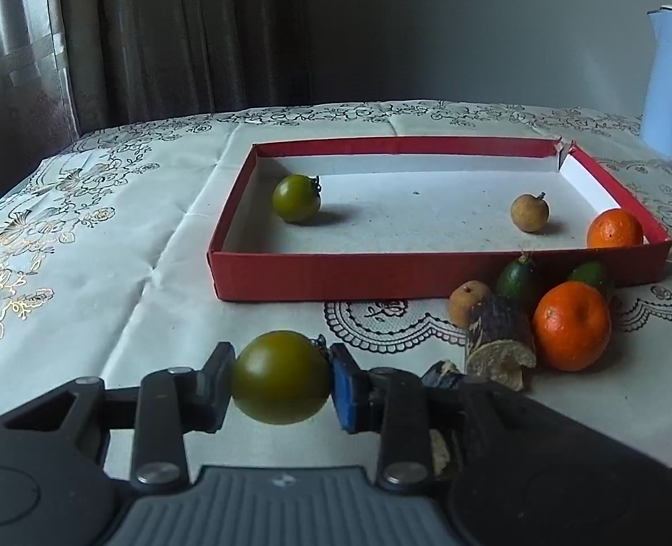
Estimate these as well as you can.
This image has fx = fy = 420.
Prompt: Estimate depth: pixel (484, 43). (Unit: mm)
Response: 985 mm

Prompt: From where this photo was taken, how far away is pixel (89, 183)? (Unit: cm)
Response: 40.5 cm

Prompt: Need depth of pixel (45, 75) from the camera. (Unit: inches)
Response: 21.0 in

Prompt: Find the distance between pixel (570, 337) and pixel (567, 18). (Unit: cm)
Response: 108.4 cm

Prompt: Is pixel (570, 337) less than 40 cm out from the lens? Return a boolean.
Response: True

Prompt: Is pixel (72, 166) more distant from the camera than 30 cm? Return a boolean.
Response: True

